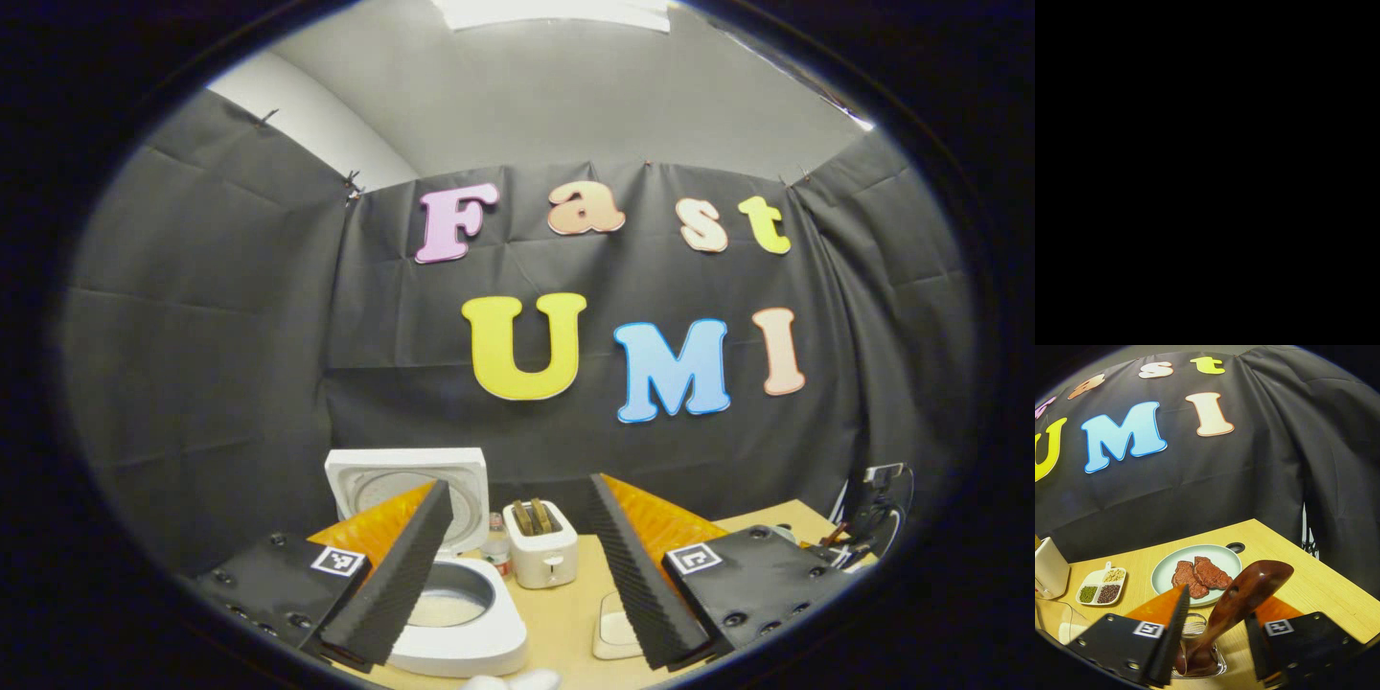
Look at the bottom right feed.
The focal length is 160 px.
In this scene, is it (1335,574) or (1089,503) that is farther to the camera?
(1089,503)

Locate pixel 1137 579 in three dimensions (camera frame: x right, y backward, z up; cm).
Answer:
(-17.0, -31.9, -16.9)

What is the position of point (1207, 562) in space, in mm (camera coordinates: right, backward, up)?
(0, -320, -109)

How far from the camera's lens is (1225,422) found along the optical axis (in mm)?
525

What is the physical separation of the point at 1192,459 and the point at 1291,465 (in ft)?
1.39

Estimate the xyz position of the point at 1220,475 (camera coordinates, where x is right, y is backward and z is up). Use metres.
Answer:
(0.048, -0.571, 0.184)

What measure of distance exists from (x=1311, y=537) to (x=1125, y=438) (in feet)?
3.33

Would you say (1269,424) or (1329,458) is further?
(1269,424)

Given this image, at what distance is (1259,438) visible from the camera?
1.827 ft

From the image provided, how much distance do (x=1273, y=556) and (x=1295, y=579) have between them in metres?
0.10

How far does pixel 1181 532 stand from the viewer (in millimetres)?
596

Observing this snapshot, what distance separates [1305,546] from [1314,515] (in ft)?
0.78

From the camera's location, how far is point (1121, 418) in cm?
42.2

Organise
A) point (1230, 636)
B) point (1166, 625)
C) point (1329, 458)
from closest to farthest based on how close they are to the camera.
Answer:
point (1166, 625), point (1230, 636), point (1329, 458)

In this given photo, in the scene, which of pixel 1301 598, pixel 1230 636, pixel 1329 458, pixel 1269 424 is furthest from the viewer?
pixel 1269 424

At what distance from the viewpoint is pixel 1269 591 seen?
0.232 feet

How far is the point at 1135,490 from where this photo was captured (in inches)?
20.33

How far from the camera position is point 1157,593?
241mm

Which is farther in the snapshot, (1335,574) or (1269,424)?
(1269,424)

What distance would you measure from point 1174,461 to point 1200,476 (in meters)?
0.12

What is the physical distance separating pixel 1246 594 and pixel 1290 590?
214mm

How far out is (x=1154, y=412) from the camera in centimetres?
45.5

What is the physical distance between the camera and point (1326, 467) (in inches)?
17.48
